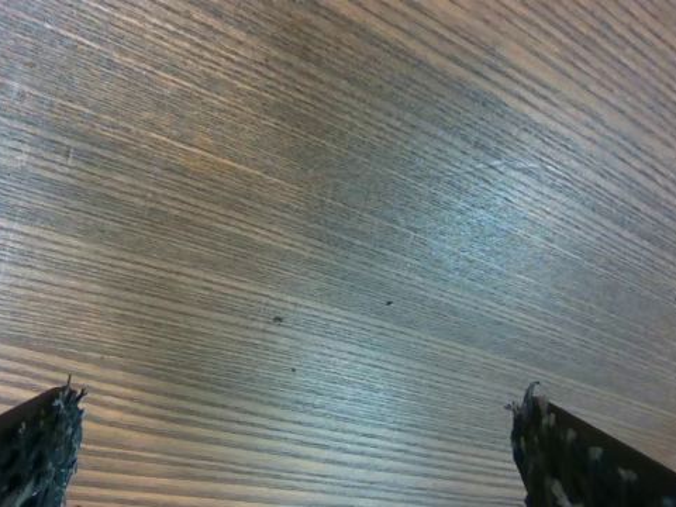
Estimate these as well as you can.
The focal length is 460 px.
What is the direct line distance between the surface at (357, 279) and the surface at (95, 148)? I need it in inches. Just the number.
3.4
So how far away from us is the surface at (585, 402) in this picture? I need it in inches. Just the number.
8.7
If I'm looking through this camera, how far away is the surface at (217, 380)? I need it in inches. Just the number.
6.0
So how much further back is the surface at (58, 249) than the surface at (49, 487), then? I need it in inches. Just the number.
1.5
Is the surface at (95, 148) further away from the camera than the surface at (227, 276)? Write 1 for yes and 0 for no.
0
